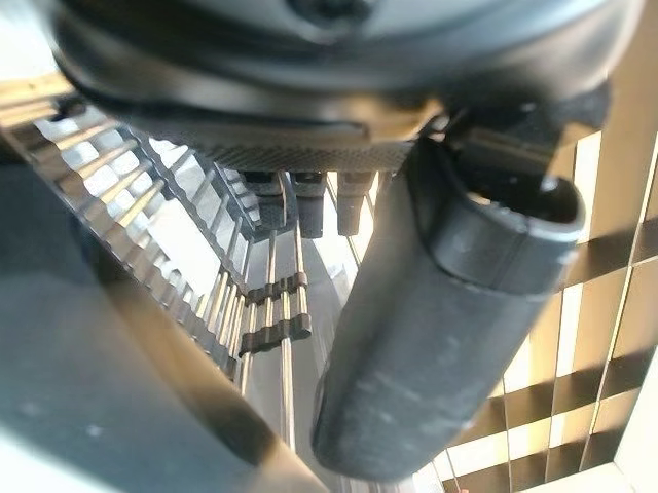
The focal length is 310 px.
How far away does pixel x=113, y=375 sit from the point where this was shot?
5.4 centimeters
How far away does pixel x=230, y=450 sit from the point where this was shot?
7.8 centimeters
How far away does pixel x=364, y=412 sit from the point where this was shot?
7.0 centimeters
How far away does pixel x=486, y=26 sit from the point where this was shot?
3.8 centimeters
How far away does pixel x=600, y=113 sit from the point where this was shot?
4.7 centimeters
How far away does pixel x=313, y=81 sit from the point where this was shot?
4.5 centimeters
